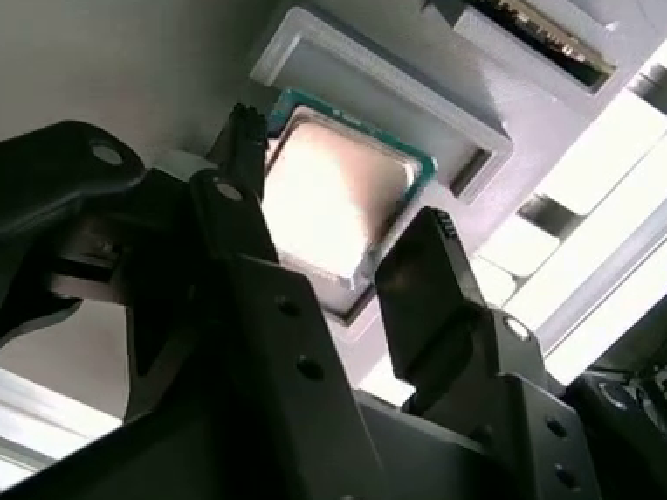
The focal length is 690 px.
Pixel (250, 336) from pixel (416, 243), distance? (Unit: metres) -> Approx. 0.072m
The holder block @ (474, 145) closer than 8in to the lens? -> Yes
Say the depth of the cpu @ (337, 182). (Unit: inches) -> Approx. 5.9in
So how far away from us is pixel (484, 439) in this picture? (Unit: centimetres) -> Approx. 9.7cm
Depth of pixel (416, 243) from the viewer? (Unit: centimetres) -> Approx. 14.8cm
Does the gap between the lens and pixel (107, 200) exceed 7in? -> No
